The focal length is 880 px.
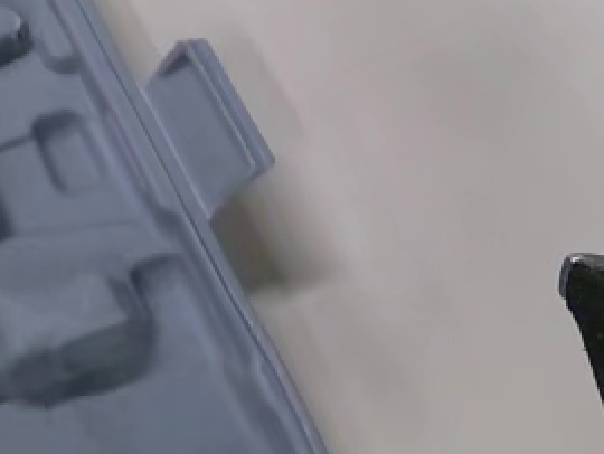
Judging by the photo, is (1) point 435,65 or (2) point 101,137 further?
(1) point 435,65

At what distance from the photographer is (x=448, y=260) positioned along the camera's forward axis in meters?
0.229

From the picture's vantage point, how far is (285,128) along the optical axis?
0.240 m

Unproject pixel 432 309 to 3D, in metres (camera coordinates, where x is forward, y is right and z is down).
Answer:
(0.222, 0.032, 0.020)

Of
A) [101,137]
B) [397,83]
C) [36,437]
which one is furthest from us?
[397,83]

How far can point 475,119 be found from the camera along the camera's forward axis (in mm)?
251

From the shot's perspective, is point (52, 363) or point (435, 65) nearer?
point (52, 363)

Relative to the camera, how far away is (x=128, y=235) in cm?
20.5

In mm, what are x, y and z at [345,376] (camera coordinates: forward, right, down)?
(209, 10, 35)

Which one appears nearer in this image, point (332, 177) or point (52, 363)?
point (52, 363)

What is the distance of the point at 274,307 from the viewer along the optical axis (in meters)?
0.215

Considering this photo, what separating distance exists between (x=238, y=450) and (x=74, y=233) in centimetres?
6.3

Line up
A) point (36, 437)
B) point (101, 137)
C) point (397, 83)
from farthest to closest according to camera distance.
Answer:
point (397, 83)
point (101, 137)
point (36, 437)

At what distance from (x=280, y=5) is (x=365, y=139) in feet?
0.166

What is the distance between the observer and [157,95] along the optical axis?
214 millimetres

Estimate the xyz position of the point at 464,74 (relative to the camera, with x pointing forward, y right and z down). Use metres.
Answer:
(0.258, 0.046, -0.044)

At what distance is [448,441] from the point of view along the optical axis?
0.677 ft

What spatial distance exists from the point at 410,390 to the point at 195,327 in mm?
53

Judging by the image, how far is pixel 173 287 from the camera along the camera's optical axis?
0.201 meters

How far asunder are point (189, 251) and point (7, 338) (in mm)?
45

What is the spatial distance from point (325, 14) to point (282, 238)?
0.075m

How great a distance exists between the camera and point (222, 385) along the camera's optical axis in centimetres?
19.2

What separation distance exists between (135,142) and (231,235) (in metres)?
0.034
